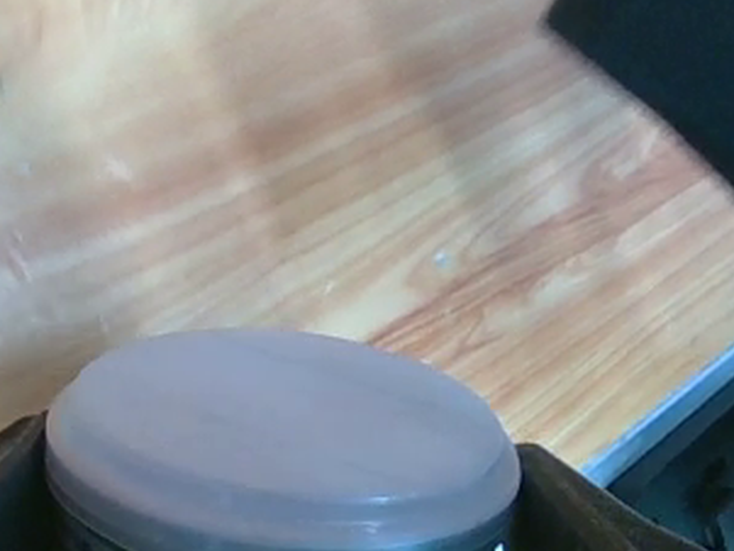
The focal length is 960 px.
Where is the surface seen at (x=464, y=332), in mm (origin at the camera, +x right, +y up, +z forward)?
(26, -16, 263)

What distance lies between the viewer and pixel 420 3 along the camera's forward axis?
26.3 centimetres

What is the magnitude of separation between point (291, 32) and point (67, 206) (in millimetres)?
74

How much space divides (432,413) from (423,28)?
15.0 cm

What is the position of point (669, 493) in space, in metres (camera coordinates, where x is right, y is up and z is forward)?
(0.094, -0.068, 0.300)

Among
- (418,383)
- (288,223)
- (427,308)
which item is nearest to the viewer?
(418,383)

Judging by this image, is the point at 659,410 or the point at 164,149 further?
the point at 659,410

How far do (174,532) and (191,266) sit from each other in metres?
0.113

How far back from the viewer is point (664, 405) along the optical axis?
1.032 ft

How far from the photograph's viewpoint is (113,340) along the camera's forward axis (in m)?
0.201

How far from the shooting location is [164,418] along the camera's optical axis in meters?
0.125

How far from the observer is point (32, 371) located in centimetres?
18.9

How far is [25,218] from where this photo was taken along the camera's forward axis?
7.53 inches

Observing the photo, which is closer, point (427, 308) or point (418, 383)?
point (418, 383)

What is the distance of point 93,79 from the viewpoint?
20.3cm

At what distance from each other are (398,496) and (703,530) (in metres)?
0.225

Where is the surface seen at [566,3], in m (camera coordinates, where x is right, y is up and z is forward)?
(0.035, 0.048, 0.175)

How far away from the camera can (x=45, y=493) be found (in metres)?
0.128

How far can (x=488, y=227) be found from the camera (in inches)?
10.68

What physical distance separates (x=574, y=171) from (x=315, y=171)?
9.5 cm

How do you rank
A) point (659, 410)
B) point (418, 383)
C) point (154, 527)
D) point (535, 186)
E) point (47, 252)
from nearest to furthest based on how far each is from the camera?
point (154, 527), point (418, 383), point (47, 252), point (535, 186), point (659, 410)

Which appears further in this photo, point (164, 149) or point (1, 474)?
point (164, 149)

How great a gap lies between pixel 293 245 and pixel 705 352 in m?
0.168
